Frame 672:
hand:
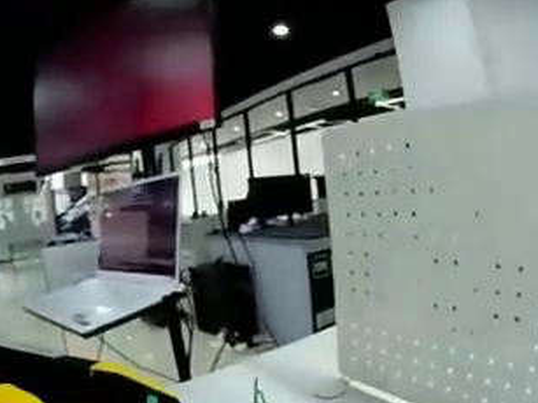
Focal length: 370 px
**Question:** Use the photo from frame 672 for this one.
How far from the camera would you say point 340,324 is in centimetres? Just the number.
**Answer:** 51

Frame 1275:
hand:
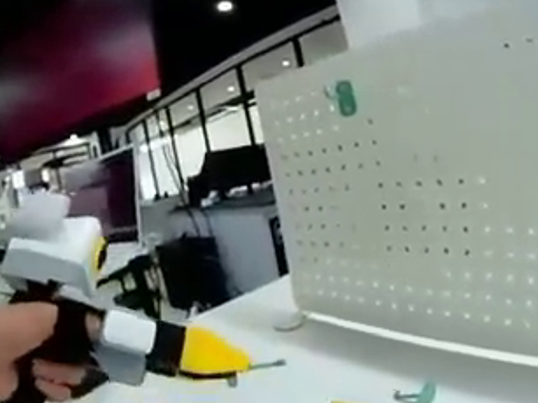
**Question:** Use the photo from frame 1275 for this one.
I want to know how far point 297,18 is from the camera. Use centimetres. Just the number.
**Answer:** 399

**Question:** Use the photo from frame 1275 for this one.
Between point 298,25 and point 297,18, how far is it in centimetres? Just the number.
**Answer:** 10

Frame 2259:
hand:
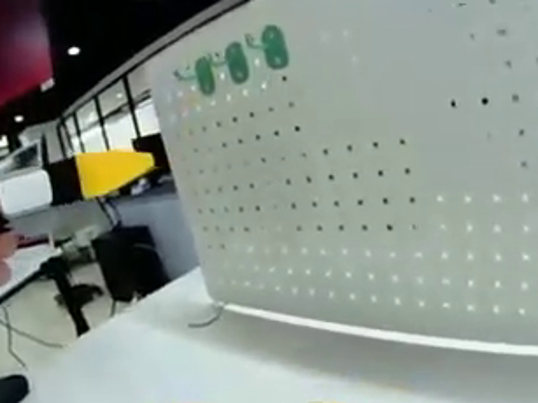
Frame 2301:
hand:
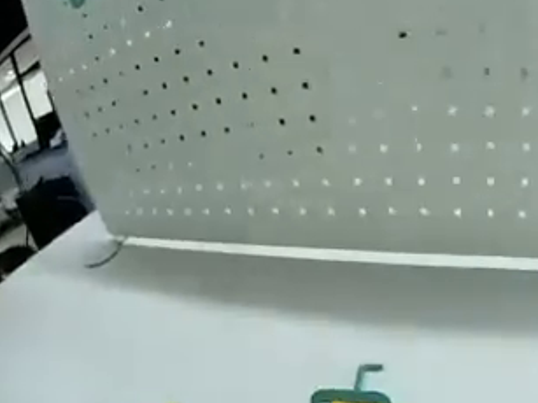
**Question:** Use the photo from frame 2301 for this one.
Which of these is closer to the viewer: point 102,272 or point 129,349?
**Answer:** point 129,349

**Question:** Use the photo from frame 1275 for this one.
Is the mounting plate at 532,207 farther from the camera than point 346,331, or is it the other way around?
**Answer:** point 346,331

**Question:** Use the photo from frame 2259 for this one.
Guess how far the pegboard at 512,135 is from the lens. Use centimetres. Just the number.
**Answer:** 24

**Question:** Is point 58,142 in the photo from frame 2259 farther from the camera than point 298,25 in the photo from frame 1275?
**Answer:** yes

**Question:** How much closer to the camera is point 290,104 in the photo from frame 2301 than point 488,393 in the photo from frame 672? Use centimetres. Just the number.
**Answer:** 4

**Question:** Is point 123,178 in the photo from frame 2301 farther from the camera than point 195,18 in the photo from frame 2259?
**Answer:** no

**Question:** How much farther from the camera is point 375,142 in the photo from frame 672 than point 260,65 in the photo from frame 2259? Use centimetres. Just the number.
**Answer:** 7

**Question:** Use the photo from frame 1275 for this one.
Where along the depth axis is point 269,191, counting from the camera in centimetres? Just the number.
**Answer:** 308

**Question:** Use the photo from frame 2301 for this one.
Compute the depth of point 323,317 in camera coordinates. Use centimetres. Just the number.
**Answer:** 26

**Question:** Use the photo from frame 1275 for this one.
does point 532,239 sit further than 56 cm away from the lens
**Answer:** no

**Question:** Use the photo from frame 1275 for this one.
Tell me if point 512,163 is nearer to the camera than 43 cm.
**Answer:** yes

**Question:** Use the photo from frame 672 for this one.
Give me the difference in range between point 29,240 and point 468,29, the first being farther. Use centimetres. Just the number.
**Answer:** 268

